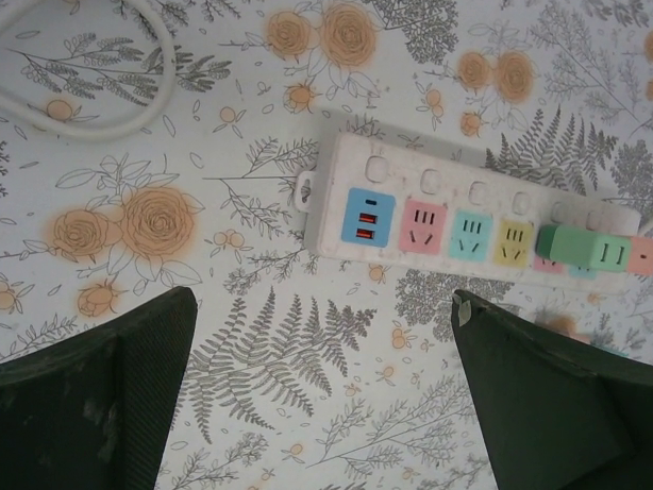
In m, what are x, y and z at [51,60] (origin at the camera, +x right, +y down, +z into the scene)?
(-0.145, -0.098, 0.215)

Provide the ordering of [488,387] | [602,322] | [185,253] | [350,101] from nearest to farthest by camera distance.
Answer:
1. [488,387]
2. [185,253]
3. [350,101]
4. [602,322]

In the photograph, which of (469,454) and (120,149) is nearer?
(120,149)

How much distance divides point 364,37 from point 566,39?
19.2cm

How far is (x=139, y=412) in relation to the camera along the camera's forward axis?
10.5 cm

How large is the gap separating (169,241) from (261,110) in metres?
0.099

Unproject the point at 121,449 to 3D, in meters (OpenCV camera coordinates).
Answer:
(-0.048, 0.048, 0.096)

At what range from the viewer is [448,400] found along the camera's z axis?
352 millimetres

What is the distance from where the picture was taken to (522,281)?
326 mm

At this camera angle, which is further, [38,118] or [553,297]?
[553,297]

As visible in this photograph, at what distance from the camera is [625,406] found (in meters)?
0.062

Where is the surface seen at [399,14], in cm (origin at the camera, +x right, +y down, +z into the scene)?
(5.1, -16.0, 28.8)

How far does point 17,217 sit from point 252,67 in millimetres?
158

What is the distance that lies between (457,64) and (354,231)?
158mm

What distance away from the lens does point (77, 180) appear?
0.743 feet

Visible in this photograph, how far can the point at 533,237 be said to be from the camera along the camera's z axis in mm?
323

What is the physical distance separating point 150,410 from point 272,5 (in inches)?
9.48

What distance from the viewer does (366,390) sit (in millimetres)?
319

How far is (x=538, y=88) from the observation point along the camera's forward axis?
346mm

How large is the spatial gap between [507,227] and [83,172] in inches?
11.20

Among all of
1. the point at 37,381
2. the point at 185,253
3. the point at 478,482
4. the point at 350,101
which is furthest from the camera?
the point at 478,482

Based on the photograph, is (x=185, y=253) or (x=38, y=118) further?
(x=185, y=253)

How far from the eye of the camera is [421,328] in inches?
13.04
